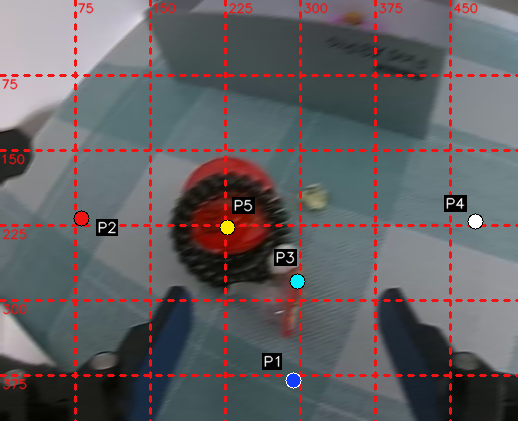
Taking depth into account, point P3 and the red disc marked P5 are 3.7 cm apart.
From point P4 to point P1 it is 11.2 cm.
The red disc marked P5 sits 14.1 cm from the camera.
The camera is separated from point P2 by 19.2 cm.
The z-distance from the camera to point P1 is 12.6 cm.
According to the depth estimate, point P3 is 13.5 cm from the camera.
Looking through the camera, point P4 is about 13.9 cm away.
